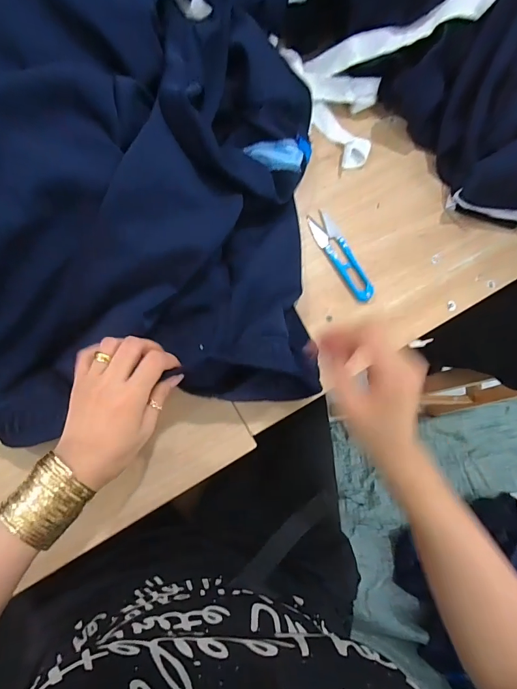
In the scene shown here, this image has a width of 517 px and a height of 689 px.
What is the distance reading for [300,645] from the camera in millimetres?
194

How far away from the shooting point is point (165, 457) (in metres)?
0.387

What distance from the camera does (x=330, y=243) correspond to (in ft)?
1.532

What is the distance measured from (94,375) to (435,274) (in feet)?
1.354

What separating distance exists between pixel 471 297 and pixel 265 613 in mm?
422

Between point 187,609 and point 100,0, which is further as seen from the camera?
point 100,0

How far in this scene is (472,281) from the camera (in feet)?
1.628

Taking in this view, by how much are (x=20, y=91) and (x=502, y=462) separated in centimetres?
157.1

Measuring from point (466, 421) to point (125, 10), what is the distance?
1.387 metres

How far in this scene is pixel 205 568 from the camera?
0.346 metres

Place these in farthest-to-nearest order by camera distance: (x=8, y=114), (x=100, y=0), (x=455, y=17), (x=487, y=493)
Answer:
(x=487, y=493) > (x=455, y=17) > (x=100, y=0) > (x=8, y=114)

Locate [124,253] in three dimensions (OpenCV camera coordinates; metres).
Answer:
(-0.123, -0.079, 0.335)

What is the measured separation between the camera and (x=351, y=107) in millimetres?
496

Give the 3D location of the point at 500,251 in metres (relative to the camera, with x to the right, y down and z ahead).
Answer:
(0.296, -0.110, 0.512)

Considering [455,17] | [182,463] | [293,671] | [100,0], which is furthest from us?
[455,17]

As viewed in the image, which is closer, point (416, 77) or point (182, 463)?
point (182, 463)

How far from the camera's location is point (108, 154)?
1.019ft

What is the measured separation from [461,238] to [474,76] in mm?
165

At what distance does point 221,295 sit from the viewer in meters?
0.408

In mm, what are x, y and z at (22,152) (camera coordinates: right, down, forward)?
(-172, -137, 270)

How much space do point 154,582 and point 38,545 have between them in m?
0.124

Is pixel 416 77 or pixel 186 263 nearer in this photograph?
pixel 186 263

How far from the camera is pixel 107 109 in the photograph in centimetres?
31.1
